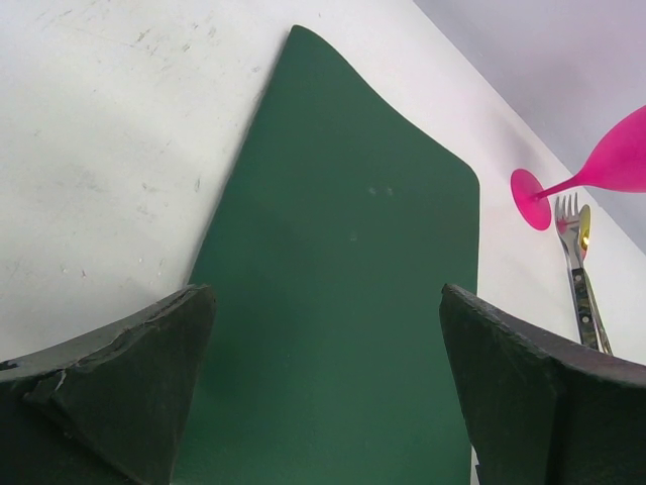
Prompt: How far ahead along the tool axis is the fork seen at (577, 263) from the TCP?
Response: Approximately 190 millimeters.

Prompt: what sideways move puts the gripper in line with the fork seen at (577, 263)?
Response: Maybe 284 millimeters to the right.

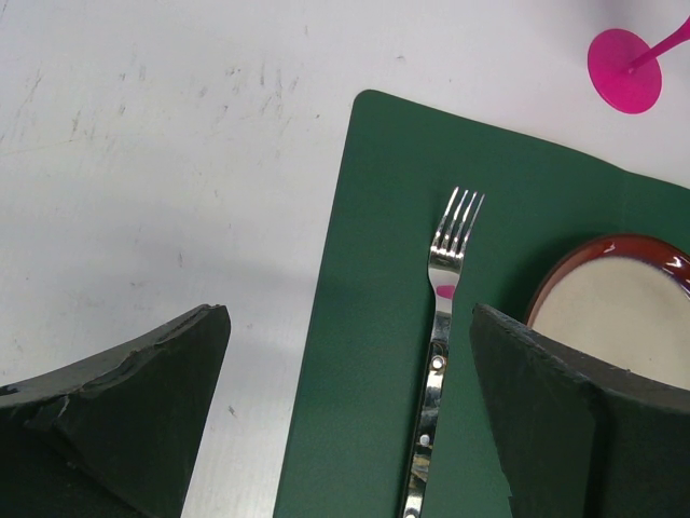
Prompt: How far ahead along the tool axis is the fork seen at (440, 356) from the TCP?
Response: Approximately 42 millimeters.

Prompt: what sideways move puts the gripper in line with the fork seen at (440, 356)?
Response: Maybe 58 millimeters to the right.

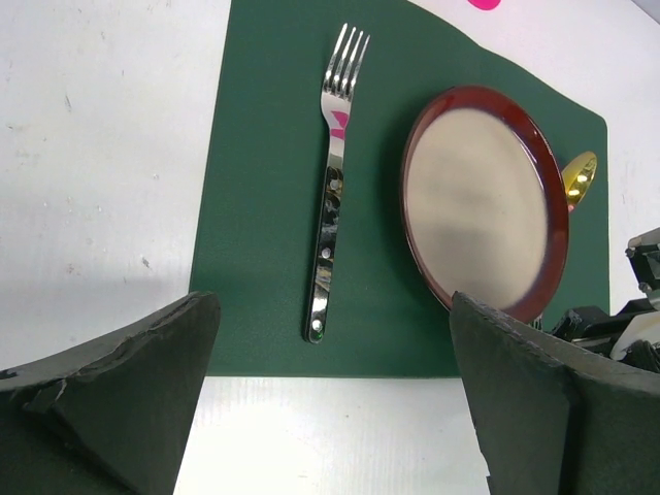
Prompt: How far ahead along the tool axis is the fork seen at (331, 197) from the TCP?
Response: Approximately 118 millimeters.

